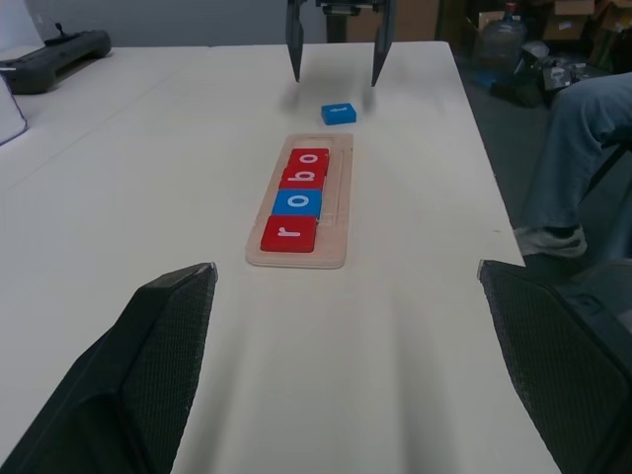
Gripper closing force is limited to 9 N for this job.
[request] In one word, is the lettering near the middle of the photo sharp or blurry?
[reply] Sharp
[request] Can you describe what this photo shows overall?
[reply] A white table holds a shallow wooden holder with a row of red and blue lettered blocks, and one more blue block sits beyond it. Dark gripper fingers show at the bottom corners, and another pair of dark fingers hangs over the far end of the table. At the right, part of a person in jeans is visible, with some clutter on the floor behind.
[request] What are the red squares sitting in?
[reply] A shallow wooden holder
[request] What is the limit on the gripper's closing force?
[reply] 9 N
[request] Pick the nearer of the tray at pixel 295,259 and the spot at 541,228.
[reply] The tray at pixel 295,259.
